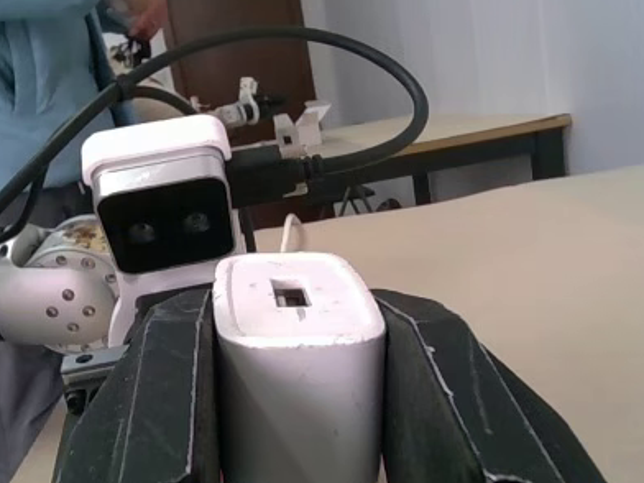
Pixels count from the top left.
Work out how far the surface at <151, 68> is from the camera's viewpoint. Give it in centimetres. 24.8 centimetres or so.
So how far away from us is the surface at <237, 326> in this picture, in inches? I'd estimate 3.2 inches.
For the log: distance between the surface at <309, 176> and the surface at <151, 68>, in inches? About 3.0 inches.
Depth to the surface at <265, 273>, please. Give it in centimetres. Approximately 9.8 centimetres.
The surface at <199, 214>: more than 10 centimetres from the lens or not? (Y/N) Y
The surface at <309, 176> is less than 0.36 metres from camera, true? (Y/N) Y
